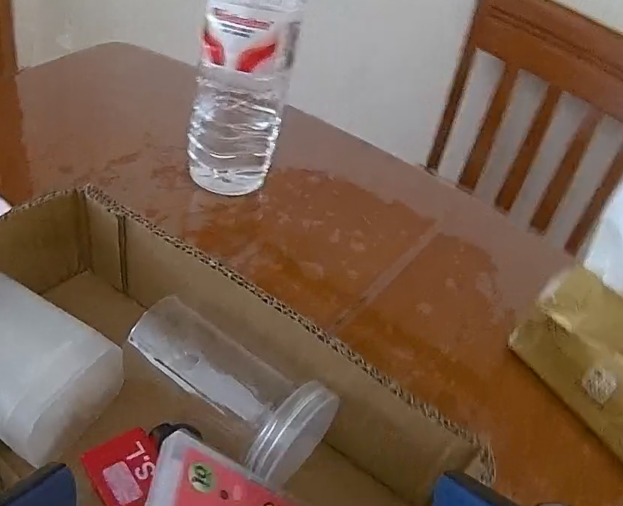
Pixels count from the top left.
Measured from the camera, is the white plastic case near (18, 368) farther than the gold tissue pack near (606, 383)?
No
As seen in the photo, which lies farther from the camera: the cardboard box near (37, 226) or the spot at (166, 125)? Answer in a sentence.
In terms of distance to the camera, between the cardboard box near (37, 226) and the spot at (166, 125) the larger belongs to the spot at (166, 125).
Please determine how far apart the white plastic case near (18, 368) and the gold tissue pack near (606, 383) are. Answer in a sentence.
The vector from the white plastic case near (18, 368) to the gold tissue pack near (606, 383) has a length of 0.315 meters.
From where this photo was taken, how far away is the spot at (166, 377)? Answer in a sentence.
The spot at (166, 377) appears at a camera distance of 0.232 meters.
